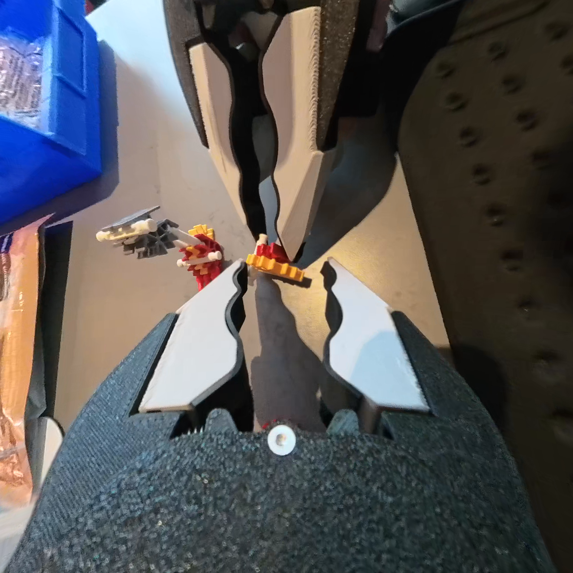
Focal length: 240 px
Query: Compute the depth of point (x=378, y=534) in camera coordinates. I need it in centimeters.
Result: 3.9
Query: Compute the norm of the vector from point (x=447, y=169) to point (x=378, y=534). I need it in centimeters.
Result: 14.6
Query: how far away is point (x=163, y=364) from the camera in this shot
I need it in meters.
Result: 0.072
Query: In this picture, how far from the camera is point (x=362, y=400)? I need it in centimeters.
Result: 6.4
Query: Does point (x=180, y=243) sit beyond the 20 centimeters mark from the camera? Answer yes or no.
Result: no
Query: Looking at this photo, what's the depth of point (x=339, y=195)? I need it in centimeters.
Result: 15.8
